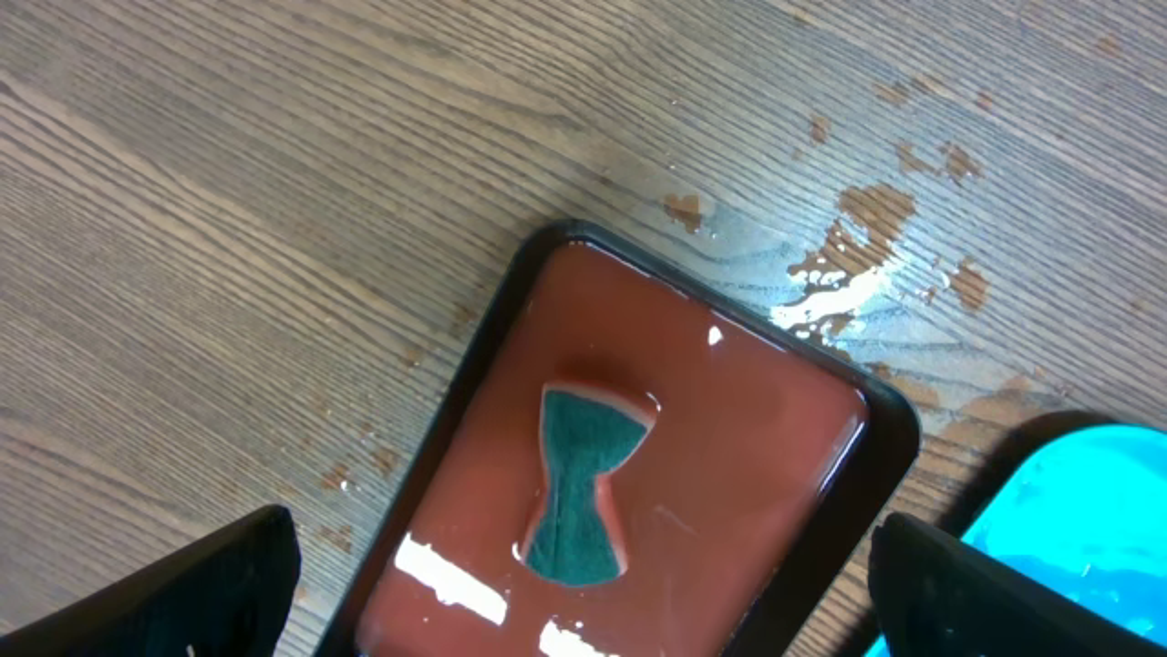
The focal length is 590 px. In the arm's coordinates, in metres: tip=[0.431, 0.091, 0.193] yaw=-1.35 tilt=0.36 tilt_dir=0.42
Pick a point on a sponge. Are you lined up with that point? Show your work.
Sponge: pixel (597, 420)
Spot straight below the gripper: (613, 360)
Offset right in the image ≈ -0.006 m
Offset up in the image ≈ -0.023 m
Image right, in the arm's axes = (cos(yaw), sin(yaw)) = (cos(-1.35), sin(-1.35)) = (0.219, -0.976)
Image up, in the arm's axes = (-sin(yaw), cos(yaw)) = (0.976, 0.219)
Move = offset right * image right + offset up * image up = -0.006 * (0.219, -0.976) + (-0.023) * (0.976, 0.219) = (-0.024, 0.001) m
Target = tip + move = (0.431, 0.091) + (-0.024, 0.001) = (0.407, 0.092) m
Distance to move = sqrt((-0.024)^2 + 0.001^2) = 0.024 m
Lined up (within 0.02 m)? 0.024 >= 0.02, so no
